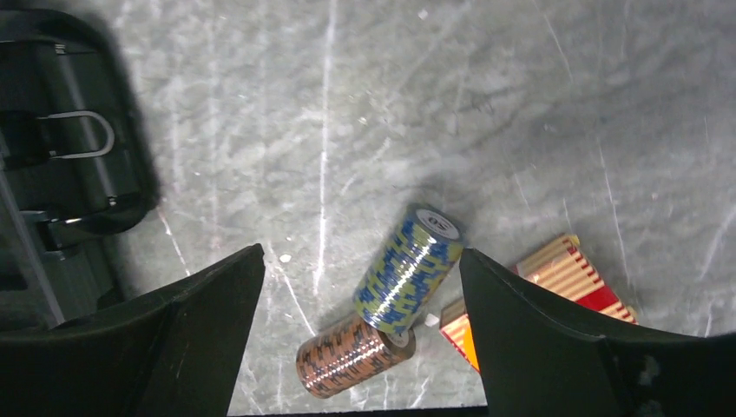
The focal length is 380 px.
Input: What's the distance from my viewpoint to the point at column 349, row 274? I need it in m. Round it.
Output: 0.25
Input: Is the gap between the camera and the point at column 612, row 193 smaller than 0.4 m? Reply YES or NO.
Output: YES
